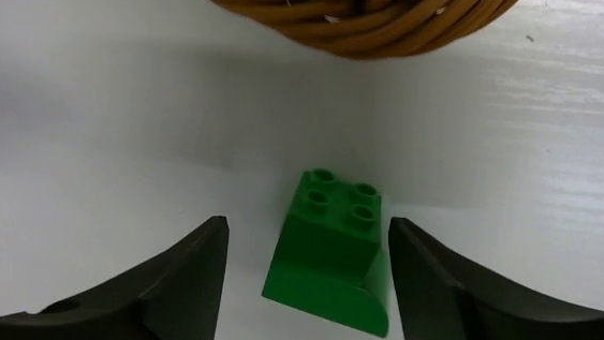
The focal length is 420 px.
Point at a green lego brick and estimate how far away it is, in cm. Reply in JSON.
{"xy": [327, 271], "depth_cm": 13.4}
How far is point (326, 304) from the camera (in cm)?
13.7
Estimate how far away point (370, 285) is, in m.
0.133
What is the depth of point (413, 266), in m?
0.111
